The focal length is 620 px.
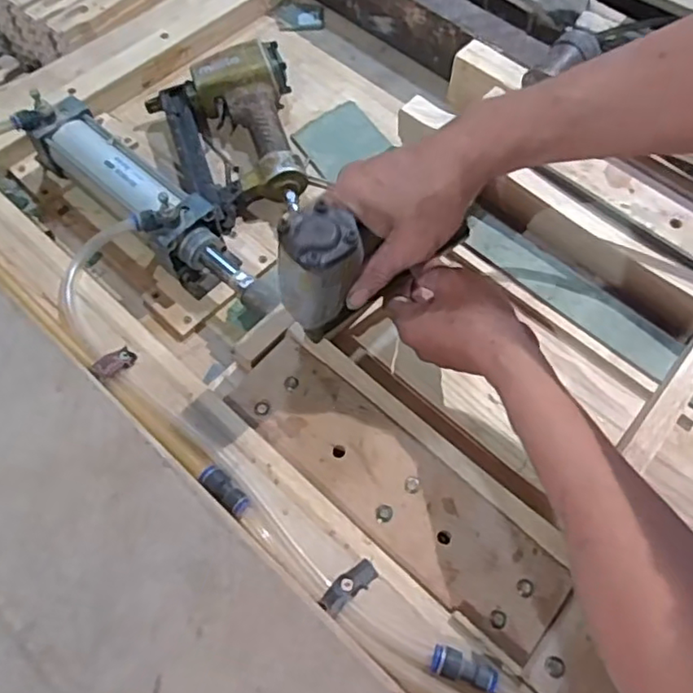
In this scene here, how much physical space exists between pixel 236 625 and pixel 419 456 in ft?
0.62

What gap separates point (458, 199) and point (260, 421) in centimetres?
22.8

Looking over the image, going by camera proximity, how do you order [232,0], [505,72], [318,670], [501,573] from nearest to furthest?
1. [318,670]
2. [501,573]
3. [505,72]
4. [232,0]

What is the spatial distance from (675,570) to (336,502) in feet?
0.74

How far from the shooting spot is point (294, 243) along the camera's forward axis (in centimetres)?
39.3

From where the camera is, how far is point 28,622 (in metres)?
0.35

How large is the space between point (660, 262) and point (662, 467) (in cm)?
18.7

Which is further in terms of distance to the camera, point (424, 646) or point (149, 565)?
point (424, 646)

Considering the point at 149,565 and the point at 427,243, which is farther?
the point at 427,243

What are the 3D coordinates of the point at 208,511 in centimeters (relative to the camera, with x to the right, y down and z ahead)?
(-8.1, 9.7, 37.5)

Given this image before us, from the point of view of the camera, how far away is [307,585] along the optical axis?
41.8cm

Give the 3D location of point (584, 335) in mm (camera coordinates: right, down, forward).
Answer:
(226, -11, 579)

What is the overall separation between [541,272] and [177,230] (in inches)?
13.87

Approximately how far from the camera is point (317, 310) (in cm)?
44.3

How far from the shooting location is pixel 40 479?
15.19 inches

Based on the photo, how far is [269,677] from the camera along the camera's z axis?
339 millimetres

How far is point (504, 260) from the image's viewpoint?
0.61 meters

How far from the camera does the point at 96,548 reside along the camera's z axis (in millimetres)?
366

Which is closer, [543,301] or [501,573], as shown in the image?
[501,573]

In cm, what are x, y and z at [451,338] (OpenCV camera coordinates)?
(7.8, -0.7, 45.2)

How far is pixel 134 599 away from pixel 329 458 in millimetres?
172

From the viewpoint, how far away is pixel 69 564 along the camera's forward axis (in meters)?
0.36

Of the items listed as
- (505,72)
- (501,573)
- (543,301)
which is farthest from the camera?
(505,72)
